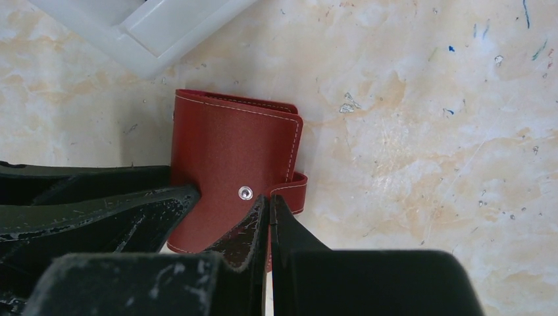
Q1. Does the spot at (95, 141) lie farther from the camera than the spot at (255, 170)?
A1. yes

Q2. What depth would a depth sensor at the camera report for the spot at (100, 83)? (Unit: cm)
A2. 18.3 centimetres

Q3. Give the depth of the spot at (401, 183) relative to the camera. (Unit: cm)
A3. 17.6 centimetres

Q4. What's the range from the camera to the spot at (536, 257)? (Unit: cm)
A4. 17.7 centimetres

